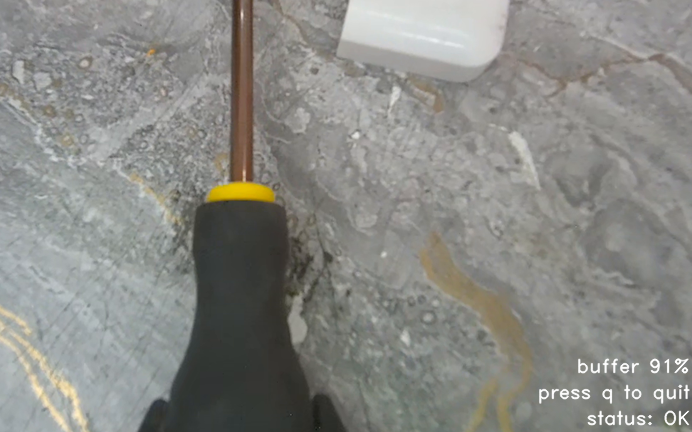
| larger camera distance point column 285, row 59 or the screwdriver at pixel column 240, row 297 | point column 285, row 59 |
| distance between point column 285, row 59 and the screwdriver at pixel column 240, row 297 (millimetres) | 59 |
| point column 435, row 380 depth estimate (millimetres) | 115 |
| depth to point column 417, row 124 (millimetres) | 121 |
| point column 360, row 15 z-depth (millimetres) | 110 |
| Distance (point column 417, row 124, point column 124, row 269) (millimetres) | 77 |
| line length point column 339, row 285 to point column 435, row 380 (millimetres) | 27 |
